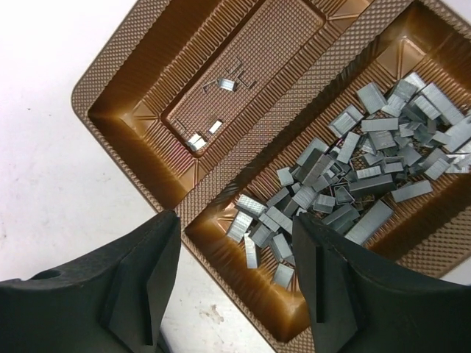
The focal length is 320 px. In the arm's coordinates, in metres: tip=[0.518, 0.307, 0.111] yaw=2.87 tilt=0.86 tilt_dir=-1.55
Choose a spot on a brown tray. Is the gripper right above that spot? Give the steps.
Brown tray: pixel (316, 34)
Spot straight below the gripper: (273, 195)
Gap right in the image ≈ 0.029 m
Gap up in the image ≈ 0.110 m
Image right, in the arm's axes = (cos(yaw), sin(yaw)) = (cos(2.87), sin(2.87)) = (-0.963, 0.268)
Image up, in the arm's axes = (-sin(yaw), cos(yaw)) = (-0.268, -0.963)
Move = gap right × image right + gap up × image up = 0.029 × (-0.963, 0.268) + 0.110 × (-0.268, -0.963) = (-0.057, -0.098) m
Target = tip + move = (0.518, 0.307) + (-0.057, -0.098) = (0.461, 0.209) m
Length of the move = √((-0.057)² + (-0.098)²) = 0.113 m
Lined up (within 0.02 m)? 0.113 ≥ 0.02, so no
